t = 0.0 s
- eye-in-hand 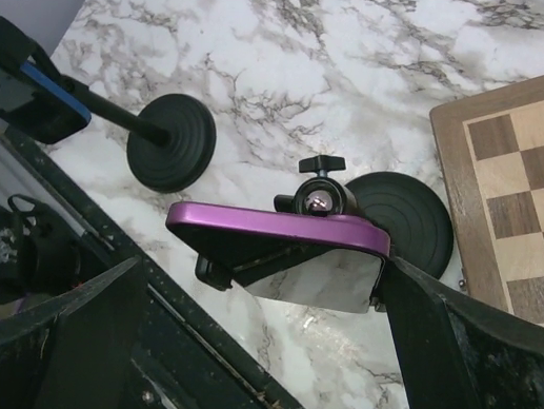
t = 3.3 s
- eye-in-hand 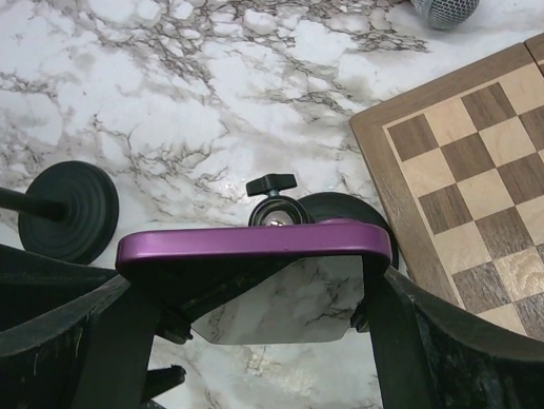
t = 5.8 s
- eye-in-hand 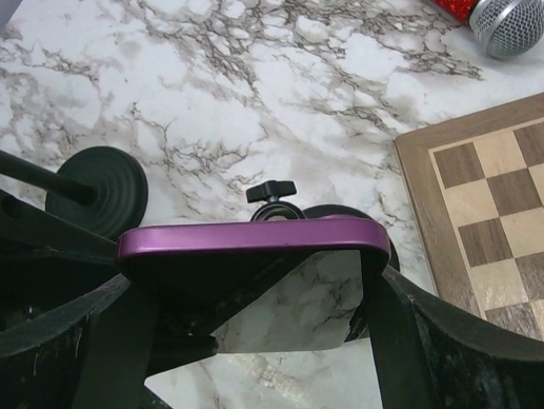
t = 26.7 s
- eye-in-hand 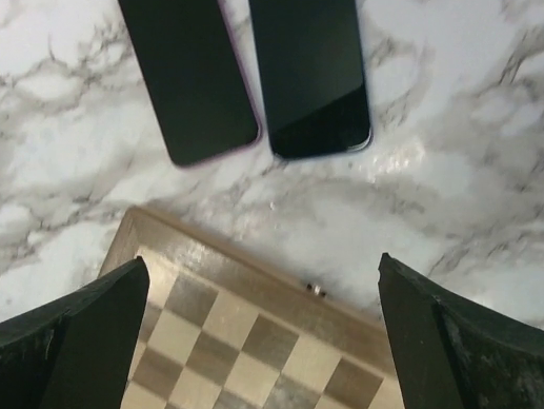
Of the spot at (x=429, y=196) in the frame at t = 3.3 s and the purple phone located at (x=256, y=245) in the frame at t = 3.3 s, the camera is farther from the spot at (x=429, y=196) in the frame at t = 3.3 s.
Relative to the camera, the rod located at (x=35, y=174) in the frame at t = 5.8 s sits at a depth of 34.3 cm.
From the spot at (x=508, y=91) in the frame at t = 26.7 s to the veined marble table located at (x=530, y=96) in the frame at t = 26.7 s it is 1.4 cm.
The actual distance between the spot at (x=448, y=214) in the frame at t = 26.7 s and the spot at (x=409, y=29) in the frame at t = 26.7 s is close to 12.7 cm.
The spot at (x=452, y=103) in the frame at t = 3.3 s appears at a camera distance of 31.8 cm.
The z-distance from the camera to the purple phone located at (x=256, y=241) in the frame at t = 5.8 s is 9.8 cm.
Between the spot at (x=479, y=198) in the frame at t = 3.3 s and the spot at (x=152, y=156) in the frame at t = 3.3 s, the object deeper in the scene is the spot at (x=152, y=156) in the frame at t = 3.3 s.
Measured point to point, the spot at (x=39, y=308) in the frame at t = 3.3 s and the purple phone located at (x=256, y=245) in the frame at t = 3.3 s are 10.5 cm apart.
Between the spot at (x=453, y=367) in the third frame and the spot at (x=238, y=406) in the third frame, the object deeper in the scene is the spot at (x=238, y=406) in the third frame.
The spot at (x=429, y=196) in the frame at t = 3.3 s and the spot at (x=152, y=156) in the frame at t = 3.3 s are 26.4 cm apart.
